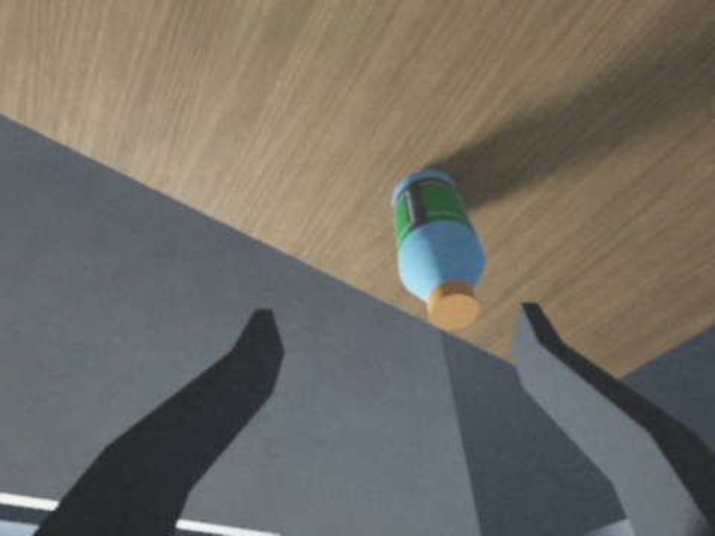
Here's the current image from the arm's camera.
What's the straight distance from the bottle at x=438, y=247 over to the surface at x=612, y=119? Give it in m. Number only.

0.195

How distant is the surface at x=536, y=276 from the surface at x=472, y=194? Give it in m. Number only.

0.131

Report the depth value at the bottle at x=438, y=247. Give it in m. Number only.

0.224

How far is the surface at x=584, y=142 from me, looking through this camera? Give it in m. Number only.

0.283

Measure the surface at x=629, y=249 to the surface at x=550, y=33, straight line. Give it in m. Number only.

0.235

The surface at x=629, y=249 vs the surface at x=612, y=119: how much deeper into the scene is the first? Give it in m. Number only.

0.077

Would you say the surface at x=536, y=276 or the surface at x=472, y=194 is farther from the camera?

surface at x=536, y=276

